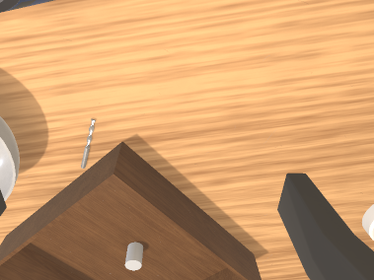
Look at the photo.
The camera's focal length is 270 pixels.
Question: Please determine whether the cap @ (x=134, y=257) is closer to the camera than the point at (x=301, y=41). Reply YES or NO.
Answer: NO

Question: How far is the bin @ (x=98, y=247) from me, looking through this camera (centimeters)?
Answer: Its depth is about 45.0 centimeters.

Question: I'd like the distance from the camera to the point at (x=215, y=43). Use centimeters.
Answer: It's 28.4 centimeters away.

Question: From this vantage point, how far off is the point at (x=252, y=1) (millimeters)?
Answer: It's 264 millimeters away.

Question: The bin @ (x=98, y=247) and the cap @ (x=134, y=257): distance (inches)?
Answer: About 2.7 inches, straight-line.

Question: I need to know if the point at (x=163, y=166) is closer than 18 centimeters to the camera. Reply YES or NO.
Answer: NO

